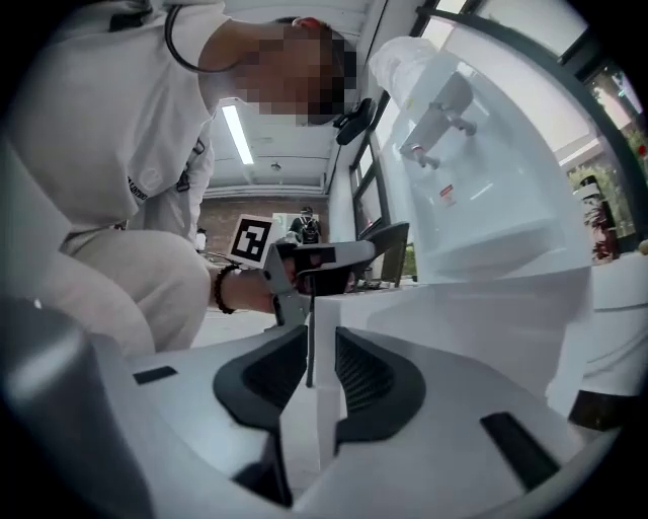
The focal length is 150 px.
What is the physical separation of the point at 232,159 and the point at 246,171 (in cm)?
40.6

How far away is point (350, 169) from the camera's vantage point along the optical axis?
8.839 ft

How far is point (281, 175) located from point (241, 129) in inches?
64.94

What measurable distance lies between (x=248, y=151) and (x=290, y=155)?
880 mm

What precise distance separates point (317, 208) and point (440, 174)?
3.566 metres

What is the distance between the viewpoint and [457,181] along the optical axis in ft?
0.701

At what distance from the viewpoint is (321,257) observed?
0.606ft

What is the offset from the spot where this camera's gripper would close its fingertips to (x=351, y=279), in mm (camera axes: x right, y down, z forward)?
(49, -19, 121)

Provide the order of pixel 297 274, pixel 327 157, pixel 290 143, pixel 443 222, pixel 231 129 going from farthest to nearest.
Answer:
1. pixel 327 157
2. pixel 290 143
3. pixel 231 129
4. pixel 443 222
5. pixel 297 274

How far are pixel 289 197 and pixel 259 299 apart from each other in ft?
12.599

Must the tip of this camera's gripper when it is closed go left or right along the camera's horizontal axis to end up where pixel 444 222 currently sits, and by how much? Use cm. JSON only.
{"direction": "right", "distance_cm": 24.7}

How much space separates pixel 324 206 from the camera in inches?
144.61

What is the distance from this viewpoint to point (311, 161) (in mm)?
2921

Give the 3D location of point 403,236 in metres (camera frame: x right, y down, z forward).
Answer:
(0.314, -0.080, 0.563)

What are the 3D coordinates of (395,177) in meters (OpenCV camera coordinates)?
(0.756, -0.839, 1.434)

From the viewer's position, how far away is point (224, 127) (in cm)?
185.3

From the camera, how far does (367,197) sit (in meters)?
2.266

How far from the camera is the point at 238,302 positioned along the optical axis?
19.7cm

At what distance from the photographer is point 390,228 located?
1.671ft

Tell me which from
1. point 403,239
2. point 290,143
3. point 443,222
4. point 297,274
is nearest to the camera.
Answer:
point 297,274

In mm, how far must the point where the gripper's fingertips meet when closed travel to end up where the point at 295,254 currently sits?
102

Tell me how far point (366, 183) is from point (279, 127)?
1735 mm

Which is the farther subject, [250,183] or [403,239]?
[250,183]

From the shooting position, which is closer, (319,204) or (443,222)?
(443,222)

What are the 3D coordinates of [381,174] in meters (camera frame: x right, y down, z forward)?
(0.668, -0.961, 1.606)

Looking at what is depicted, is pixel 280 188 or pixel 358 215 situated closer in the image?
pixel 358 215
